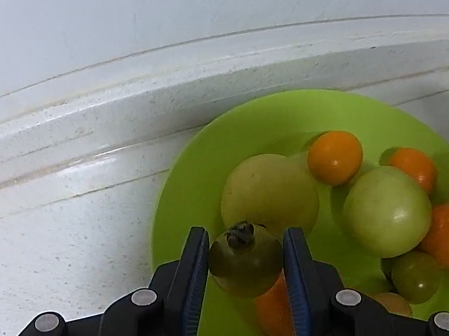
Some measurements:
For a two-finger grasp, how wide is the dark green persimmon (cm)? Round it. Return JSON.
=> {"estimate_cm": 3}
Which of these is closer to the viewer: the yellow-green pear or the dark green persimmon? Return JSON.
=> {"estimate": "dark green persimmon"}
